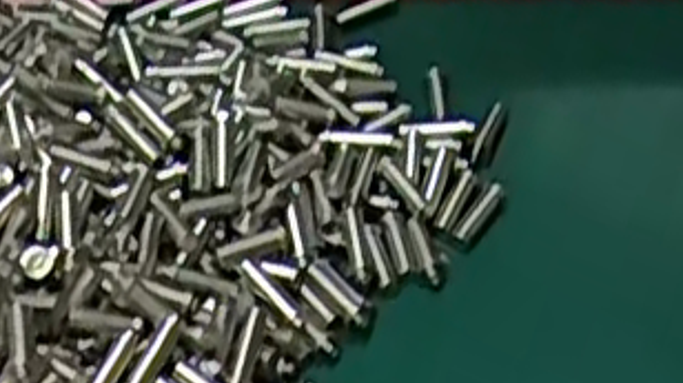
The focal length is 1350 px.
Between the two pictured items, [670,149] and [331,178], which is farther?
[670,149]

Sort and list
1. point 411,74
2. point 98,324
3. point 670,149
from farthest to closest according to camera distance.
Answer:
point 670,149 > point 411,74 > point 98,324

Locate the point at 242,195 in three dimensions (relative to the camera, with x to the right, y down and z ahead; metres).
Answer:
(-0.025, 0.001, 0.339)

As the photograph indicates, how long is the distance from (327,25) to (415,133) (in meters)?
0.060

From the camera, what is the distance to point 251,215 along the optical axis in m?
0.339

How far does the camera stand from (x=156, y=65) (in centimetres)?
37.9

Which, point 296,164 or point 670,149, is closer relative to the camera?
point 296,164

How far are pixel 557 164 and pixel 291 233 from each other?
183 millimetres

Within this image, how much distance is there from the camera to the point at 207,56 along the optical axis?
1.312ft

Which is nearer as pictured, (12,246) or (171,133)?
(12,246)

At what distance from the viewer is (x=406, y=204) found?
35.4cm

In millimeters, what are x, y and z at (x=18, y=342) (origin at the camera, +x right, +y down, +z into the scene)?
(-69, 32, 287)

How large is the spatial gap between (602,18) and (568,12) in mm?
10

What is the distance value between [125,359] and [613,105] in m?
0.201

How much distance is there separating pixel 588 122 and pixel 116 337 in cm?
21.0

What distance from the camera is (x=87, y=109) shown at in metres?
0.367

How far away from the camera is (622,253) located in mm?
540

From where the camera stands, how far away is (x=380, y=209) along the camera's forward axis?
0.358m

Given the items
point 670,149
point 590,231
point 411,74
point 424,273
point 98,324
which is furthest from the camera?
point 590,231

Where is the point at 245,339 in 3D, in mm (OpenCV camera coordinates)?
(-23, 35, 319)

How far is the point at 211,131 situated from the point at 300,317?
54 millimetres

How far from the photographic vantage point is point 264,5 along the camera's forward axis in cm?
42.0

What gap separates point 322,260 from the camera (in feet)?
1.130
